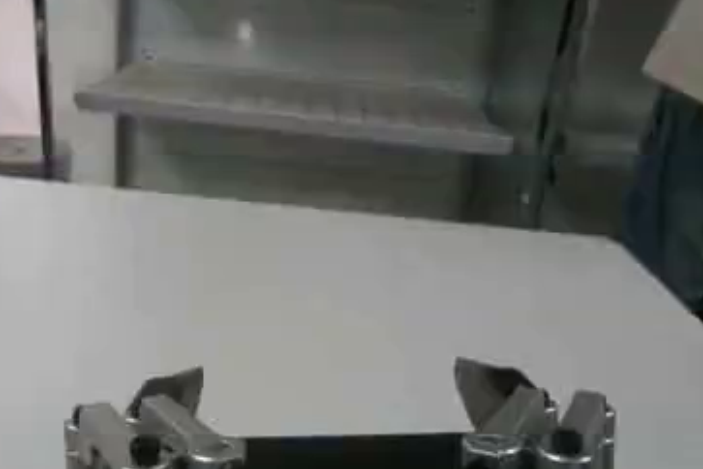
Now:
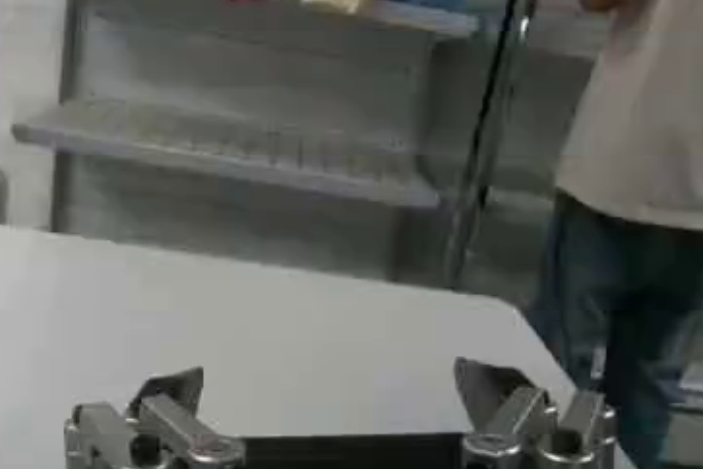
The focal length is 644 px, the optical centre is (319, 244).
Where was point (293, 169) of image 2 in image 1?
[356, 121]
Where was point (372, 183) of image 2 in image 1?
[441, 130]
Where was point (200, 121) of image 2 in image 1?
[259, 78]
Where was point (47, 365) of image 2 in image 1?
[146, 320]
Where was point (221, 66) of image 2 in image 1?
[277, 20]
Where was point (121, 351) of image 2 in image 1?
[218, 304]
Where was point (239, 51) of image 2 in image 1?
[294, 3]
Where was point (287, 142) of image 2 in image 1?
[349, 94]
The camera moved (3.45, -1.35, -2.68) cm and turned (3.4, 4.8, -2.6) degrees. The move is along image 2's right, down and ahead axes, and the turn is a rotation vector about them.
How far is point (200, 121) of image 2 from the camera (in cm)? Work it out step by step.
In image 1: (259, 78)
Lens distortion: small
With the camera's turn undone = (259, 78) rotated by (-3.4, -4.8, 2.6) degrees = (212, 113)
Parallax in x = 212 - 200 = 12 px
Pixels from centre = 212 - 319 = -107 px
Depth = (focal length * move right - pixels from centre * move ahead) / parallax = (644 * 3.45 - (-107) * (-2.68)) / 12 = (2221.8 - 286.76) / 12 = 1935.04 / 12 = 161.3 cm
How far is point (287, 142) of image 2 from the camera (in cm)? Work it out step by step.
In image 1: (349, 94)
Lens distortion: small
With the camera's turn undone = (349, 94) rotated by (-3.4, -4.8, 2.6) degrees = (301, 134)
Parallax in x = 301 - 287 = 14 px
Pixels from centre = 301 - 319 = -18 px
Depth = (focal length * move right - pixels from centre * move ahead) / parallax = (644 * 3.45 - (-18) * (-2.68)) / 14 = (2221.8 - 48.24) / 14 = 2173.56 / 14 = 155.3 cm
